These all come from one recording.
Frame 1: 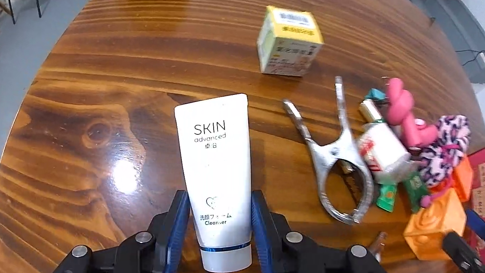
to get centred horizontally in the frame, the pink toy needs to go left.
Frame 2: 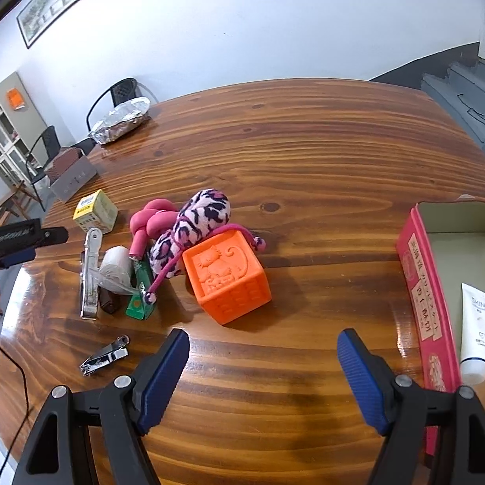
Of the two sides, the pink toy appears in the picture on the left.
